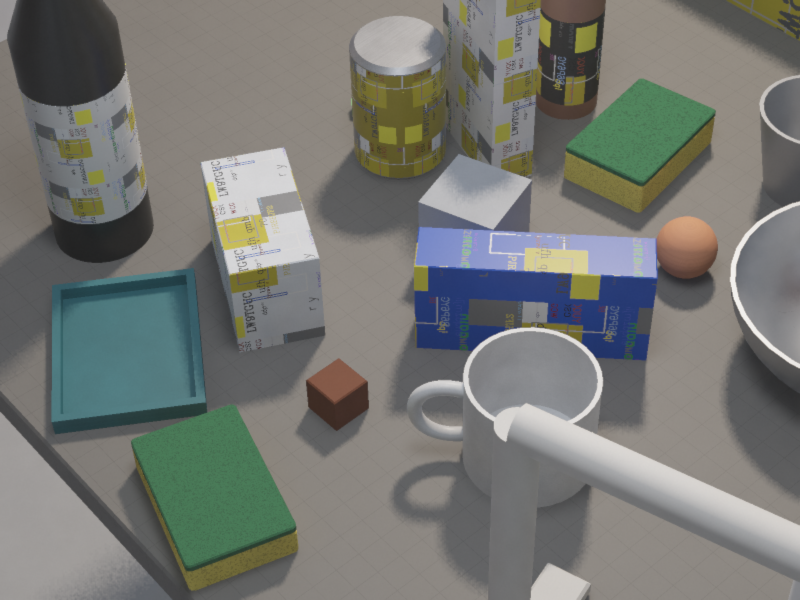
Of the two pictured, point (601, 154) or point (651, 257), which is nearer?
point (651, 257)

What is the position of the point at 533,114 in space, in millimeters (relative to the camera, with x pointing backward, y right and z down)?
(-1195, 102, -142)

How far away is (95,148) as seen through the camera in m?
1.104

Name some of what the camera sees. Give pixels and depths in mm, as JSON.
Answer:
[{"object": "sponge", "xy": [214, 497], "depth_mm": 988}, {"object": "box", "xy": [534, 288], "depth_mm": 1057}]

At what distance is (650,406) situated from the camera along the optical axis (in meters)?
1.069

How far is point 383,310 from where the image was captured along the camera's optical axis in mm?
1139

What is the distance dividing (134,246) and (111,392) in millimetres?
145

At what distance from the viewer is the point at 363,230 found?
1200 mm

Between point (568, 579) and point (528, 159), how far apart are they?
0.390 metres

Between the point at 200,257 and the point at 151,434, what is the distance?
199 mm

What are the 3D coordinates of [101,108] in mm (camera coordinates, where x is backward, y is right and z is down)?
(-1085, -208, -133)

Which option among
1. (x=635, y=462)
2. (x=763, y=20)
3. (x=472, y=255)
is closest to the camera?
(x=635, y=462)

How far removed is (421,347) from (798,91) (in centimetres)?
36.5

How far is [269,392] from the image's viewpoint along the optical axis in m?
1.085

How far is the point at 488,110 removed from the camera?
46.58 inches

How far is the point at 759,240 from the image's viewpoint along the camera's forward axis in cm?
110.5

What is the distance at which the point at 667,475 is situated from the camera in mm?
719

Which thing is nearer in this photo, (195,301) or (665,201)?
(195,301)
